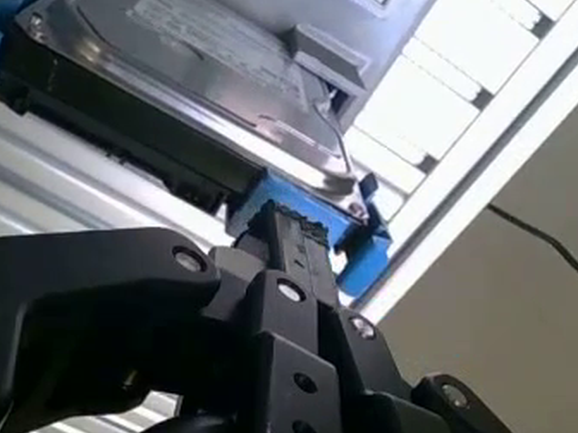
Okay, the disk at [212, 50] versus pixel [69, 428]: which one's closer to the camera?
disk at [212, 50]
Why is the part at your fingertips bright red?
The part at my fingertips is actually blue, not red.
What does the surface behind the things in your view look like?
Pale, with ribs or slats
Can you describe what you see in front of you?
My black gripper reaches up from the bottom of the view, with its fingertips at a blue part attached to a metal hard drive. Behind the drive are bright, ribbed or slatted pale surfaces with a white edge. A plain greyish-brown area with a dark cable is at the right.
